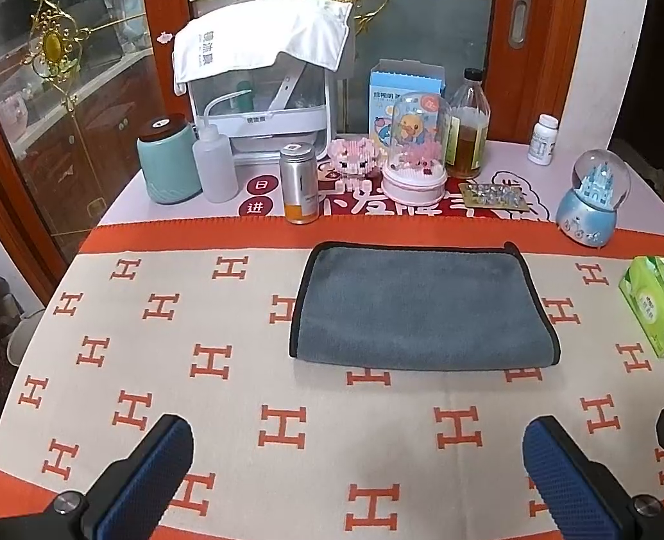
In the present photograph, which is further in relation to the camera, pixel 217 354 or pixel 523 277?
pixel 523 277

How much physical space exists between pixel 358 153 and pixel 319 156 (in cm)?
12.6

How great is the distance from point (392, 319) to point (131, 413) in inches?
12.43

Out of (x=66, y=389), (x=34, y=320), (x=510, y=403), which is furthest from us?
(x=34, y=320)

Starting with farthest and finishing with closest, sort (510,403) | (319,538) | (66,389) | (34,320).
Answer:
(34,320) > (66,389) > (510,403) > (319,538)

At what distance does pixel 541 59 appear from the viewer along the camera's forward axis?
0.670m

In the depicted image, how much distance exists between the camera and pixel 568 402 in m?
0.360

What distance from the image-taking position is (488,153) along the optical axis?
2.461 feet

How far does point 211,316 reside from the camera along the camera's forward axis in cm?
47.1

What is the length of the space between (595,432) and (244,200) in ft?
2.000

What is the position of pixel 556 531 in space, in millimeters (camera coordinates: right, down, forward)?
(208, 240, 263)

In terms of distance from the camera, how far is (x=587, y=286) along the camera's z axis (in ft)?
1.578

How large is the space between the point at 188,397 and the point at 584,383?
17.63 inches

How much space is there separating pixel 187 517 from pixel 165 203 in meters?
0.523

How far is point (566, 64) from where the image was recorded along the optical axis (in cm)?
65.2

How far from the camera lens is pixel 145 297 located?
49.9cm

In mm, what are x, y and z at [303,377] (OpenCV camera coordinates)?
(-31, 113, 406)

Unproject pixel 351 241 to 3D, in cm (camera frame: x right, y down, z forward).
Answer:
(2.8, -4.0, 55.6)

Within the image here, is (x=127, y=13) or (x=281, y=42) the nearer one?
(x=281, y=42)

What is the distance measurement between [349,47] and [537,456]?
28.88 inches

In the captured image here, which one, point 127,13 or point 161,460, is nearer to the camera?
point 161,460

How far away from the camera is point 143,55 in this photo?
2.415 feet

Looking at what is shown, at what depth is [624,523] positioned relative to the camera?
52 mm
